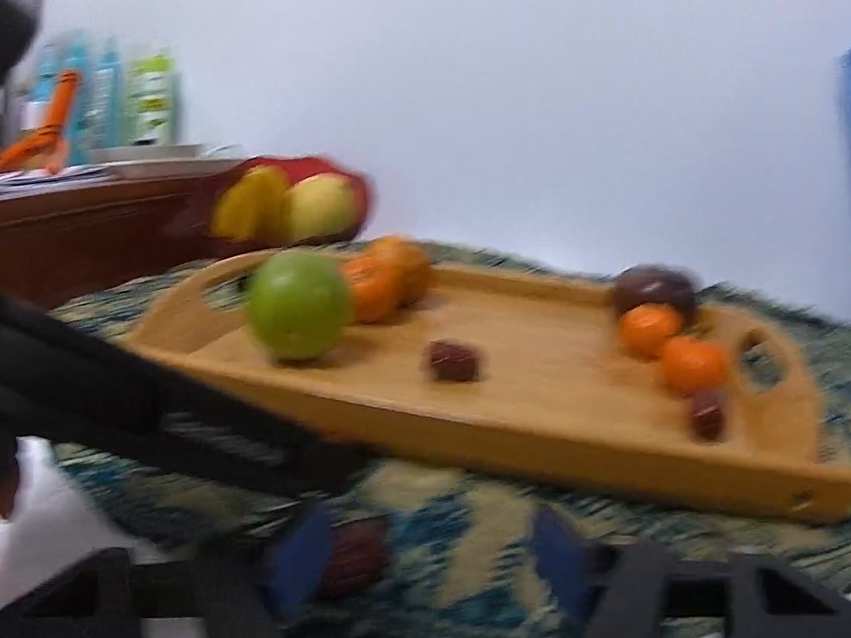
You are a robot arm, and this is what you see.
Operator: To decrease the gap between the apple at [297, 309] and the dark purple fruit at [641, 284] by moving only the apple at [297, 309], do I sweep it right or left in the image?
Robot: Right.
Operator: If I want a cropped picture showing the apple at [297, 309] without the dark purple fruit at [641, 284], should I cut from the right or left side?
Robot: Right.
